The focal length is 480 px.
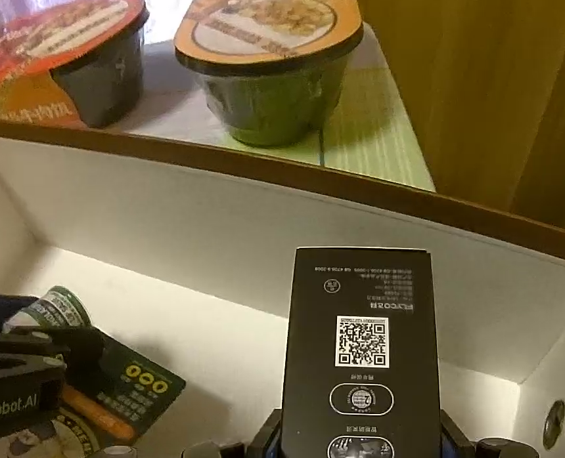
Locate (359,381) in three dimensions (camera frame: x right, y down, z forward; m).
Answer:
(0.018, 0.036, 0.111)

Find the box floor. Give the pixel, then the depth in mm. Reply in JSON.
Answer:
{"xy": [228, 309], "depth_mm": 276}

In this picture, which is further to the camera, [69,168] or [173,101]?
[173,101]

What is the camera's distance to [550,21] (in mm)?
492

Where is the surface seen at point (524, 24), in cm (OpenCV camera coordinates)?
(27.3, -25.5, 49.9)

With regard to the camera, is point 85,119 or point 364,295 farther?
point 85,119

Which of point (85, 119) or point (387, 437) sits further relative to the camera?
point (85, 119)

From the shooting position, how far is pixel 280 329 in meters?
0.265

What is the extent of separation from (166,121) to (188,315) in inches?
7.54

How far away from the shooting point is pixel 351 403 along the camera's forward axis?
0.356 ft

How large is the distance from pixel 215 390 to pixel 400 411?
159 mm

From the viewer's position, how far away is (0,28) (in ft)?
1.328

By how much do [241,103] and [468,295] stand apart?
19.8 cm

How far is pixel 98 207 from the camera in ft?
0.838

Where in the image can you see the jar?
(54, 312)

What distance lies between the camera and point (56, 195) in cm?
26.7

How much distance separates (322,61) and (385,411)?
0.790ft

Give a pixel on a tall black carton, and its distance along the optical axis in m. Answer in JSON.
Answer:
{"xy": [363, 407], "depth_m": 0.107}

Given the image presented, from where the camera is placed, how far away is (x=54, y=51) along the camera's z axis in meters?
0.340

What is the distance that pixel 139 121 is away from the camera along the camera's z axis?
40.6cm
